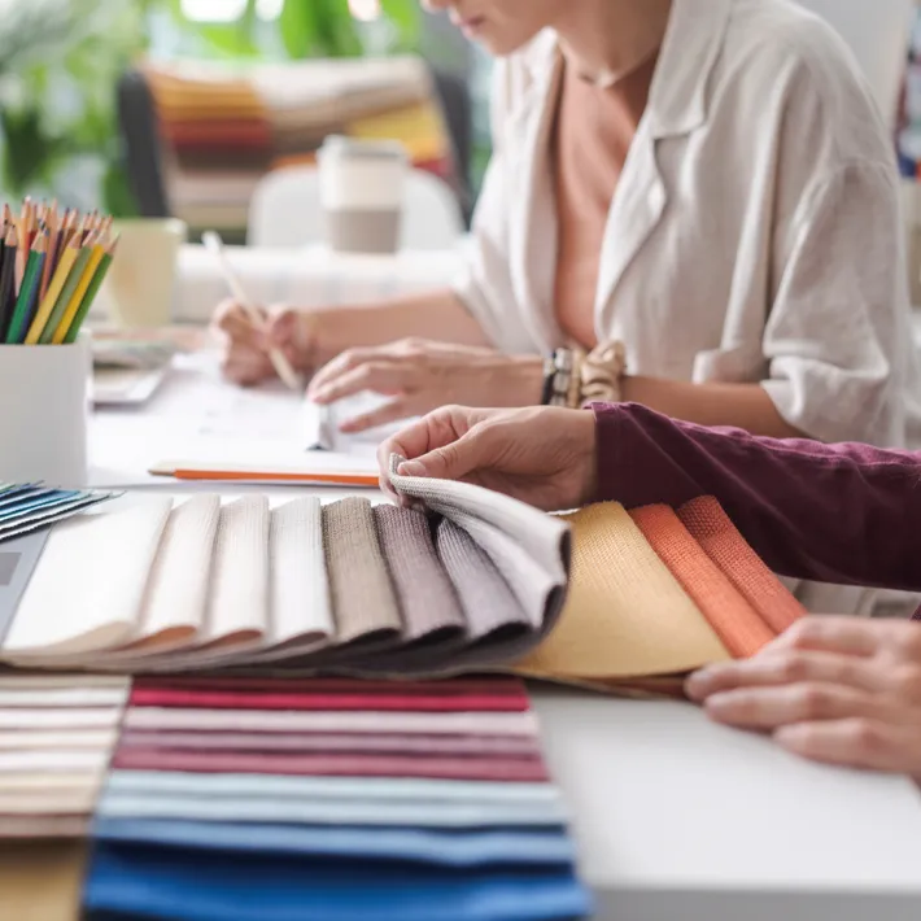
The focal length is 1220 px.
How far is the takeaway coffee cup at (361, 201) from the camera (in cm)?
178.8
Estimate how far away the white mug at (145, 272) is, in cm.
149.7
